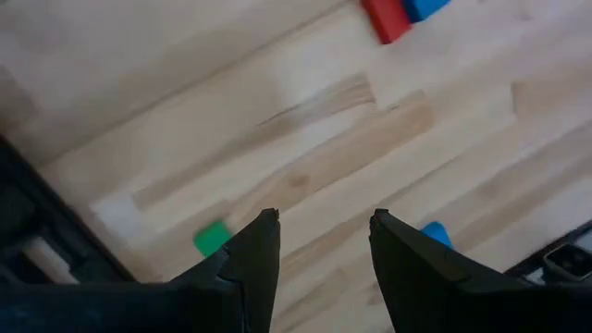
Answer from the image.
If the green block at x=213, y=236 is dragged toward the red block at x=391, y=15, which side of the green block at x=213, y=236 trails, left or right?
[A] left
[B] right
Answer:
A
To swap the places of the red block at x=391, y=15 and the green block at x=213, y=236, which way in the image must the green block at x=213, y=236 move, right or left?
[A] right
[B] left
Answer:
A
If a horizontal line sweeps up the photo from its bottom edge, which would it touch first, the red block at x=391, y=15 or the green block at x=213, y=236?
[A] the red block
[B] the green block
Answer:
B
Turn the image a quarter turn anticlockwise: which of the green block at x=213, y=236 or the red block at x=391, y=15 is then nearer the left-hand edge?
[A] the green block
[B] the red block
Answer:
B
